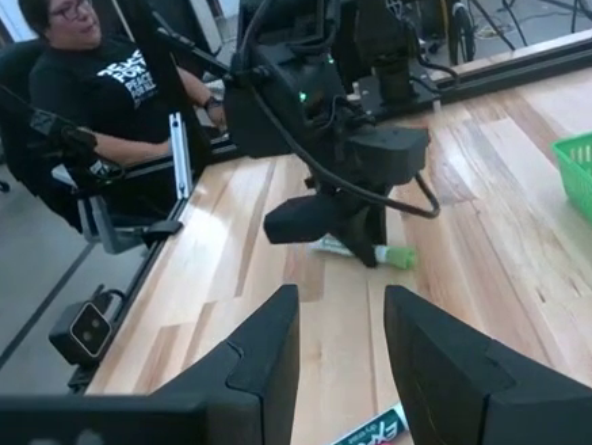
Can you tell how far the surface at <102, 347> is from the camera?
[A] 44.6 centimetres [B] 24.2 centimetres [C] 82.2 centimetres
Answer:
A
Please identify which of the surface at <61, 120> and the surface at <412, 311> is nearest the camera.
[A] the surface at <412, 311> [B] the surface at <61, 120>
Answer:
A
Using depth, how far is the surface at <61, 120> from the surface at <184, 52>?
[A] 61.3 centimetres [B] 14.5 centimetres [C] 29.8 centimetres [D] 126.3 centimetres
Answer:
C
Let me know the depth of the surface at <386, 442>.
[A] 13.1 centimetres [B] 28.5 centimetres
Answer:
B
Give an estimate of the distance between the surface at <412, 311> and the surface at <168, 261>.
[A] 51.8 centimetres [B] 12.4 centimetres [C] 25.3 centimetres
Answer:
A
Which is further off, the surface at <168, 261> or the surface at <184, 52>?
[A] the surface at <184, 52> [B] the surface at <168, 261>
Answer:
A
